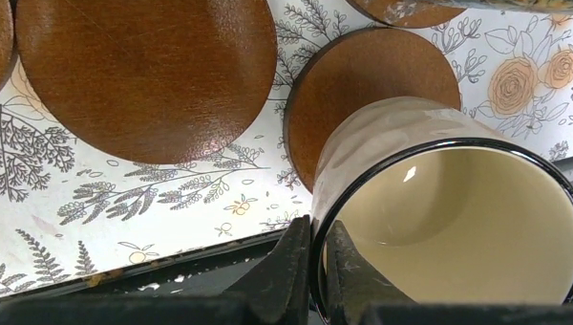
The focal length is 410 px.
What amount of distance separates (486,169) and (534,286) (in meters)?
0.046

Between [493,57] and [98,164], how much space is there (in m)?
0.237

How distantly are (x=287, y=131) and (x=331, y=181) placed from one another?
0.096m

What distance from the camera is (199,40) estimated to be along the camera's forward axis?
0.641 feet

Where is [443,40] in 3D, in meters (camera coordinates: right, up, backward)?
(0.093, 0.072, -0.237)

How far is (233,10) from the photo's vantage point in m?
0.195

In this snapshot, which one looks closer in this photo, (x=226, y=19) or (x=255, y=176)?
(x=226, y=19)

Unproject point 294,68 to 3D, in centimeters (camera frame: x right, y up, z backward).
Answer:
(0.5, 5.0, -22.2)

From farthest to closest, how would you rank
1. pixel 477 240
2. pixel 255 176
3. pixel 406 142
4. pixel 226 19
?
pixel 255 176 → pixel 226 19 → pixel 477 240 → pixel 406 142

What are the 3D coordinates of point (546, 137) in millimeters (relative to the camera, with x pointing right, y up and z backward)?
(191, 19, -284)

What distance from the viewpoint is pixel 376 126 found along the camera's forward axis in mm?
149

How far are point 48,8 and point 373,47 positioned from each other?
14.9 cm

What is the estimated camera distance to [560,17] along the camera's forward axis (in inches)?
9.88

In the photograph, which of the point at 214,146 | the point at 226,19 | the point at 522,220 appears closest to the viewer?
the point at 522,220

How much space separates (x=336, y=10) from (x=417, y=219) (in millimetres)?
116

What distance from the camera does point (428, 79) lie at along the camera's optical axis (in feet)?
0.760

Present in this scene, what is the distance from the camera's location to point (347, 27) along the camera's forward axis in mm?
221

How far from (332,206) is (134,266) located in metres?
0.168

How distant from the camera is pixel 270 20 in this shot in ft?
0.657

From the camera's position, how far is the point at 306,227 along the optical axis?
130 millimetres

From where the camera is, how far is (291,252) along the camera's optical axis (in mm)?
105

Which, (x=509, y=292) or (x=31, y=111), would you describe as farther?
(x=31, y=111)

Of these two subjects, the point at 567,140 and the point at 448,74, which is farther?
the point at 567,140
